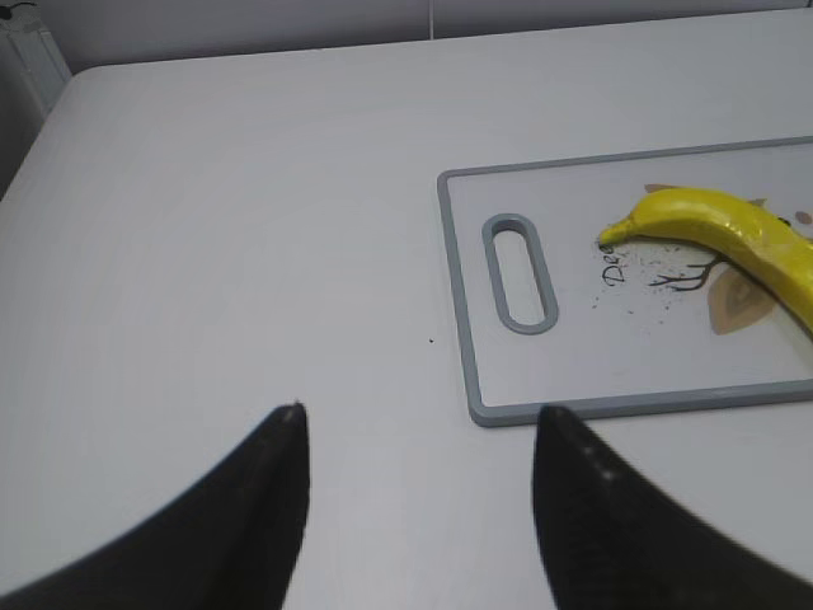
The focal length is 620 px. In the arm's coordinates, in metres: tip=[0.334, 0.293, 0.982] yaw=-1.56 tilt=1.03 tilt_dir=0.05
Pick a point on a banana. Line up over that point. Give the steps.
Banana: pixel (731, 234)
Going straight down, the gripper lands: below the picture
Error right in the picture ≈ 0.198 m
Error up in the picture ≈ 0.242 m
Picture right, in the arm's axes = (cos(yaw), sin(yaw)) = (cos(-1.56), sin(-1.56)) = (0.011, -1.000)
Picture up, in the arm's axes = (-sin(yaw), cos(yaw)) = (1.000, 0.011)
Move = error right * picture right + error up * picture up = 0.198 * (0.011, -1.000) + 0.242 * (1.000, 0.011) = (0.244, -0.195) m
New position = tip + move = (0.334, 0.293) + (0.244, -0.195) = (0.578, 0.098) m
Distance to move = sqrt(0.244^2 + (-0.195)^2) = 0.312 m
Lined up already (within 0.02 m)? 0.312 >= 0.02, so no
